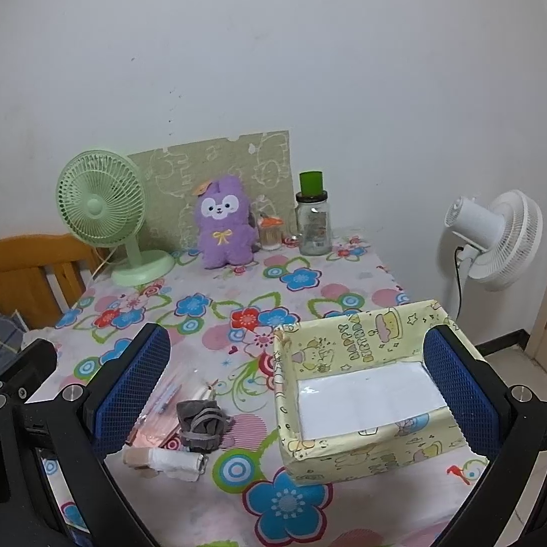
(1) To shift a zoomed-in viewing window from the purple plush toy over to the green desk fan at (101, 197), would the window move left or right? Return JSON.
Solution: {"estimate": "left"}
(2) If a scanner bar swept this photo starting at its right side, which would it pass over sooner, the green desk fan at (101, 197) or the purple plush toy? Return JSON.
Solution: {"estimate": "the purple plush toy"}
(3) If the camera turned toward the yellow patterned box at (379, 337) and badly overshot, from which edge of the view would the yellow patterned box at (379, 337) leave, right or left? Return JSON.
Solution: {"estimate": "left"}
